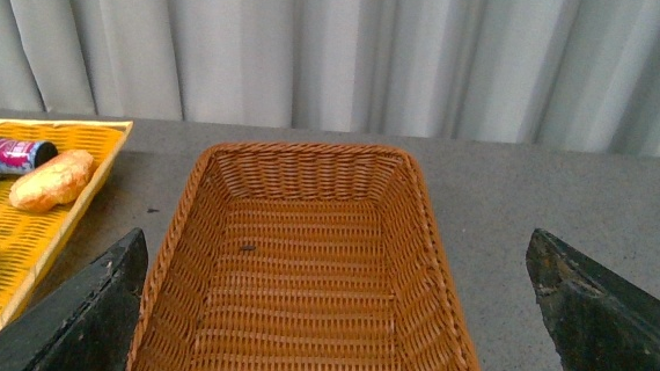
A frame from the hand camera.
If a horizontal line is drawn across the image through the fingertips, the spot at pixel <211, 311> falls below it.
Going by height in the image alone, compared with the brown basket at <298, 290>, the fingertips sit higher.
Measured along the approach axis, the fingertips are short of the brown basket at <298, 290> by 217mm.
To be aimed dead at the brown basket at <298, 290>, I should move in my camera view down.
